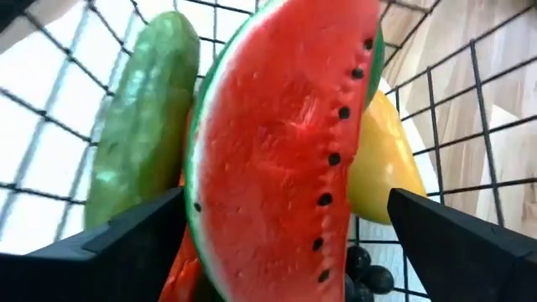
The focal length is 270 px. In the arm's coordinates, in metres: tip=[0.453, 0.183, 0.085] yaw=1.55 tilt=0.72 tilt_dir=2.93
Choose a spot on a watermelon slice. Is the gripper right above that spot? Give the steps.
Watermelon slice: pixel (274, 126)
Spot straight below the gripper: (295, 200)
Offset right in the picture ≈ -0.014 m
Offset up in the picture ≈ 0.016 m
Picture right, in the arm's axes = (cos(yaw), sin(yaw)) = (cos(1.55), sin(1.55)) = (0.021, 1.000)
Picture up, in the arm's axes = (-sin(yaw), cos(yaw)) = (-1.000, 0.021)
Move = offset right × picture right + offset up × picture up = -0.014 × (0.021, 1.000) + 0.016 × (-1.000, 0.021) = (-0.016, -0.014) m
Target = tip + move = (0.453, 0.183) + (-0.016, -0.014) = (0.437, 0.169) m
Length of the move = √((-0.016)² + (-0.014)²) = 0.021 m
Lined up (within 0.02 m)? 0.021 ≥ 0.02, so no
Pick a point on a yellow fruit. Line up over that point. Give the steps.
Yellow fruit: pixel (383, 170)
Spot straight below the gripper: (295, 200)
Offset right in the picture ≈ 0.060 m
Offset up in the picture ≈ 0.024 m
Picture right, in the arm's axes = (cos(yaw), sin(yaw)) = (cos(1.55), sin(1.55)) = (0.021, 1.000)
Picture up, in the arm's axes = (-sin(yaw), cos(yaw)) = (-1.000, 0.021)
Move = offset right × picture right + offset up × picture up = 0.060 × (0.021, 1.000) + 0.024 × (-1.000, 0.021) = (-0.023, 0.061) m
Target = tip + move = (0.453, 0.183) + (-0.023, 0.061) = (0.430, 0.244) m
Length of the move = √((-0.023)² + 0.061²) = 0.065 m
Lined up before the move (within 0.02 m)? 0.065 ≥ 0.02, so no
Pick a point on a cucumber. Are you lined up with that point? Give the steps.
Cucumber: pixel (137, 164)
Spot straight below the gripper: (295, 200)
Offset right in the picture ≈ -0.069 m
Offset up in the picture ≈ 0.019 m
Picture right, in the arm's axes = (cos(yaw), sin(yaw)) = (cos(1.55), sin(1.55)) = (0.021, 1.000)
Picture up, in the arm's axes = (-sin(yaw), cos(yaw)) = (-1.000, 0.021)
Move = offset right × picture right + offset up × picture up = -0.069 × (0.021, 1.000) + 0.019 × (-1.000, 0.021) = (-0.020, -0.069) m
Target = tip + move = (0.453, 0.183) + (-0.020, -0.069) = (0.433, 0.114) m
Length of the move = √((-0.020)² + (-0.069)²) = 0.072 m
Lined up (within 0.02 m)? 0.072 ≥ 0.02, so no
